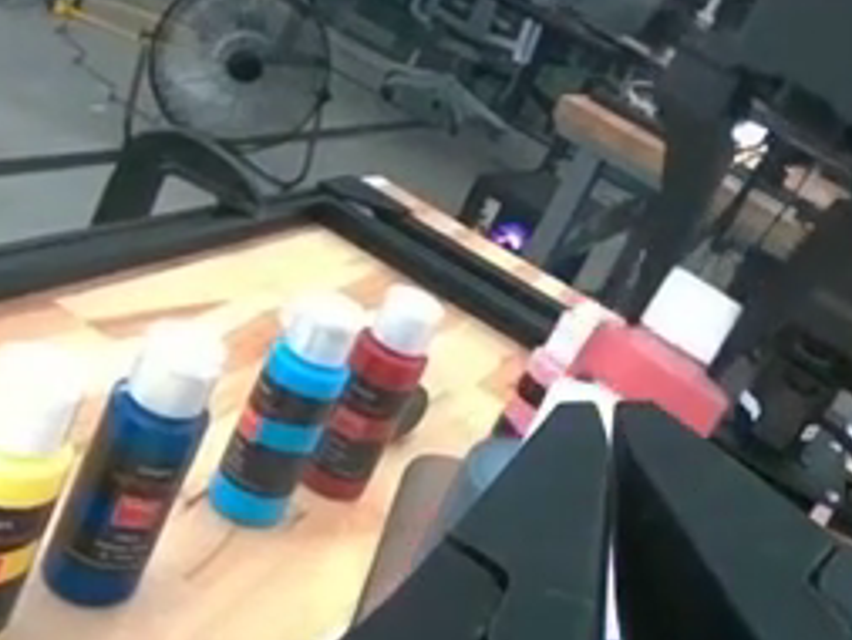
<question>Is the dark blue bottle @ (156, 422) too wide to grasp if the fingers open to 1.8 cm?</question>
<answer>Yes.</answer>
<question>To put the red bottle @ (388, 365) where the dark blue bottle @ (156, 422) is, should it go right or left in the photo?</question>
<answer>left</answer>
